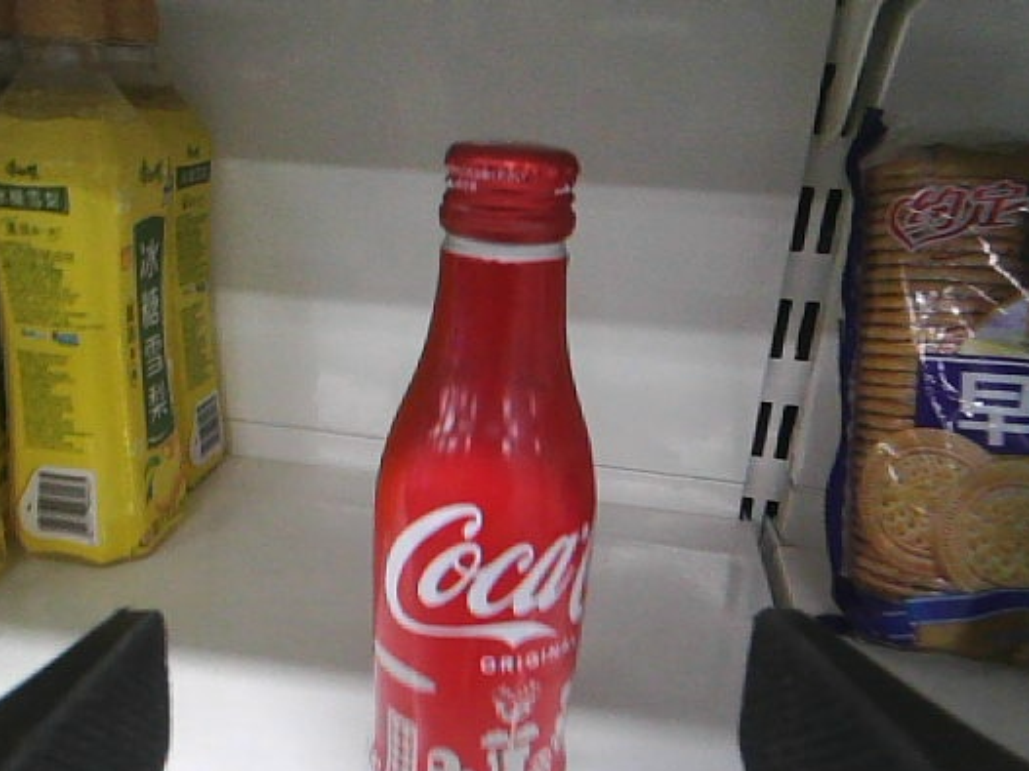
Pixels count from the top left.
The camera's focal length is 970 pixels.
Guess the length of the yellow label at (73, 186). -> around 16.9 cm
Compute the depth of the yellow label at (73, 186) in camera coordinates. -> around 34.4 cm
